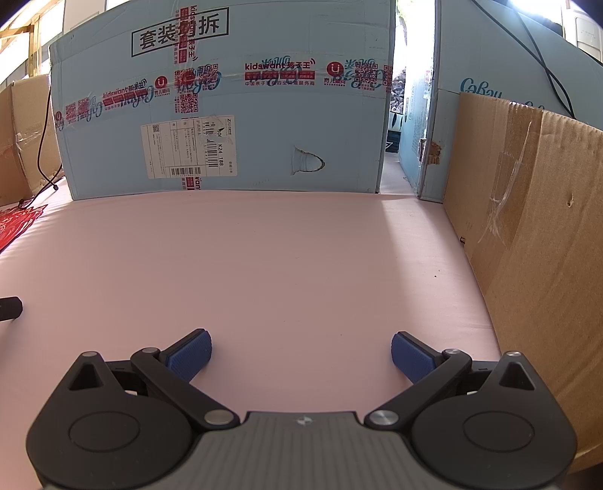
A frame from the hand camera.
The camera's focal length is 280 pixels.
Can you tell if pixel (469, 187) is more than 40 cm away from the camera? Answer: Nope.
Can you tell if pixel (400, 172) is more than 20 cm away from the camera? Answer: Yep.
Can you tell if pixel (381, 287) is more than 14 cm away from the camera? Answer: Yep.
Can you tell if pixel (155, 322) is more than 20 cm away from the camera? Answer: Nope.
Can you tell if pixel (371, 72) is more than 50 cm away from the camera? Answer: Nope.
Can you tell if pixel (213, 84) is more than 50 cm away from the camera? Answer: Nope.
